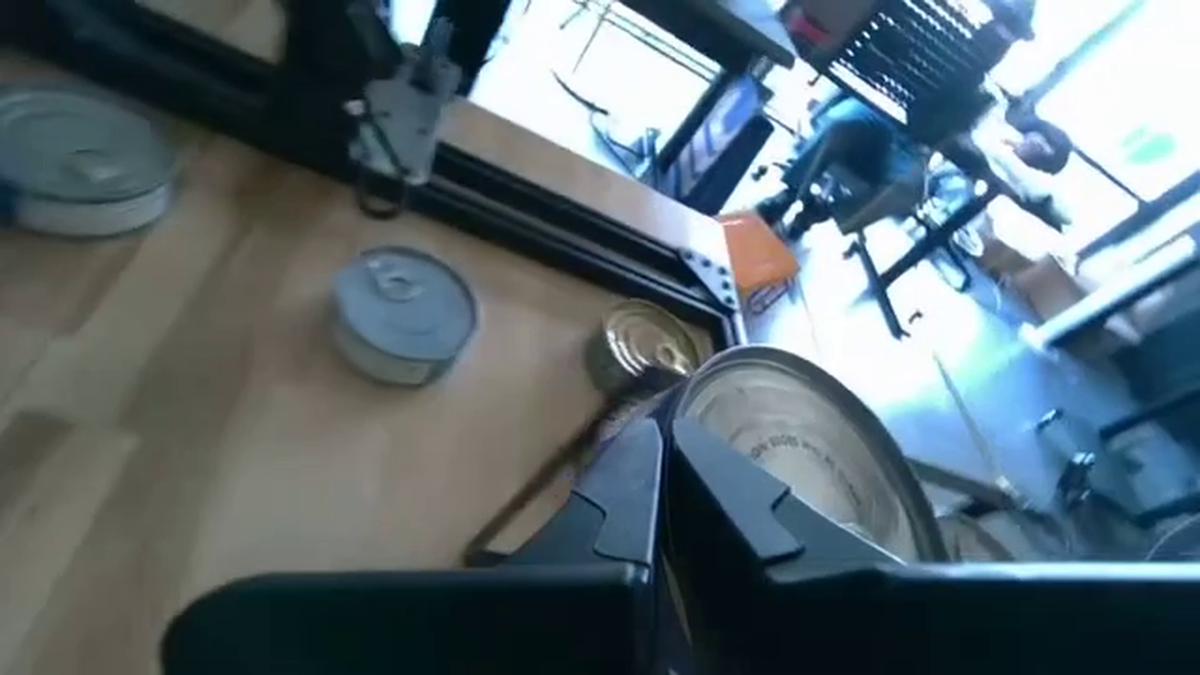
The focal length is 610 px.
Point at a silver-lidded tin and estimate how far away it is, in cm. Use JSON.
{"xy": [402, 297], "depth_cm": 36.1}
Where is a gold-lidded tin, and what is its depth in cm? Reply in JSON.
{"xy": [640, 340], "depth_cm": 46.8}
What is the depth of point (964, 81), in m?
2.028
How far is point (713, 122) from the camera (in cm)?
249.2
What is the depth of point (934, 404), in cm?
265.6
